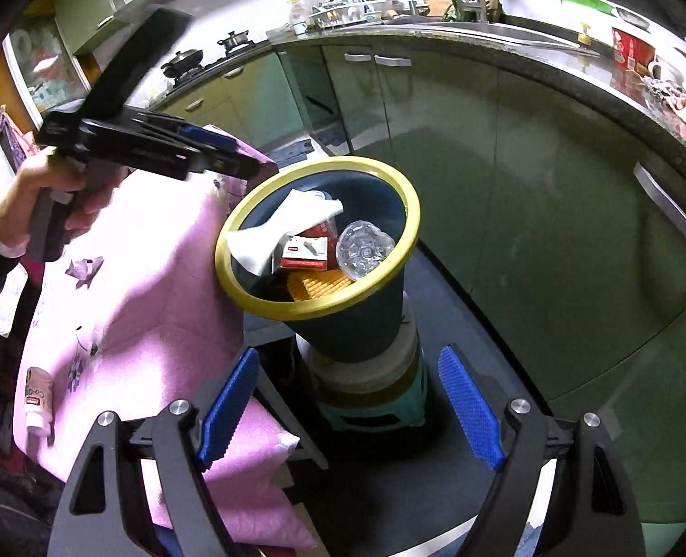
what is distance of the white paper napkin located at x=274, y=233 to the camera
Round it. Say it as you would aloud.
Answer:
Twelve inches
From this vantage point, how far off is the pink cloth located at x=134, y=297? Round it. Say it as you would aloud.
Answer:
Nine inches
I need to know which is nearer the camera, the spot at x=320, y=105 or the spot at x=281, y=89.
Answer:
The spot at x=320, y=105
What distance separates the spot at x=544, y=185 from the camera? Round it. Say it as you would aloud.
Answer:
Thirteen inches
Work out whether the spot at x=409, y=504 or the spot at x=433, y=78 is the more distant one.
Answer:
The spot at x=409, y=504
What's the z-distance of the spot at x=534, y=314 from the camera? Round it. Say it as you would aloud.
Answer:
Twenty inches
